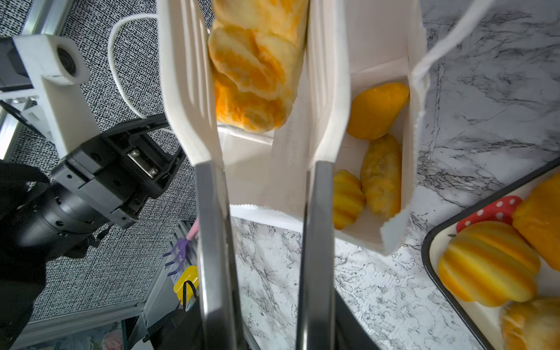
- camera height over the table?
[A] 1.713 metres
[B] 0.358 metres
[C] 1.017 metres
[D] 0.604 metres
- B
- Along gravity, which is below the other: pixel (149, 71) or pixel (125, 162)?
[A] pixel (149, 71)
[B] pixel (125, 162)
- A
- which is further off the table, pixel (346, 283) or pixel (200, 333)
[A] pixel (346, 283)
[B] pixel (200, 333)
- B
